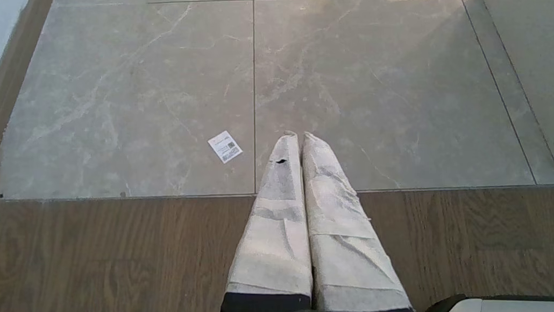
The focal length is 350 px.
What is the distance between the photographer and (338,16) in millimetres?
1010

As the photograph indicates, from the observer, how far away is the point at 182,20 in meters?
0.991

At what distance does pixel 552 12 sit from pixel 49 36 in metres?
1.246

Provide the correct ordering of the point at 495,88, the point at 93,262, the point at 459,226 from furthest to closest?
the point at 495,88
the point at 459,226
the point at 93,262

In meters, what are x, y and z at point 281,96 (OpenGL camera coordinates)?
(0.008, 0.145, -0.870)

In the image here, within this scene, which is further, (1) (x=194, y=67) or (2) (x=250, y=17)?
(2) (x=250, y=17)

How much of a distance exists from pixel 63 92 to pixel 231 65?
42.6cm

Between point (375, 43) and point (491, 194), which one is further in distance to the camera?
point (375, 43)

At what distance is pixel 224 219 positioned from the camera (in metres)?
0.718

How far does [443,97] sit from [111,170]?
0.807 meters

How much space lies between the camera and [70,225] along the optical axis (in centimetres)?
70.1

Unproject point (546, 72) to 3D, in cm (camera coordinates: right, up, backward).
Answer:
(61.3, 19.0, -81.6)

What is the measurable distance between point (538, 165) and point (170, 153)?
0.826 m

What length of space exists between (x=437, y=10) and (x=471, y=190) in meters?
0.560

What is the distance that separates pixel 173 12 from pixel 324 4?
0.436 meters

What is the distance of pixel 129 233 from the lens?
27.38 inches

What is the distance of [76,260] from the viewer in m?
0.670

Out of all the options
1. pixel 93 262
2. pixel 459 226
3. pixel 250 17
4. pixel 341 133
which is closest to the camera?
pixel 93 262

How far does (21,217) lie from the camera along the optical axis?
2.322 ft

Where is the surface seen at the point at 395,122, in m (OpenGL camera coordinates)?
(0.280, 0.079, -0.842)

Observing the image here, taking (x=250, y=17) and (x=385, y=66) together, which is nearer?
(x=385, y=66)

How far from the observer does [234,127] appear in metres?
0.824

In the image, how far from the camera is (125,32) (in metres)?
0.965
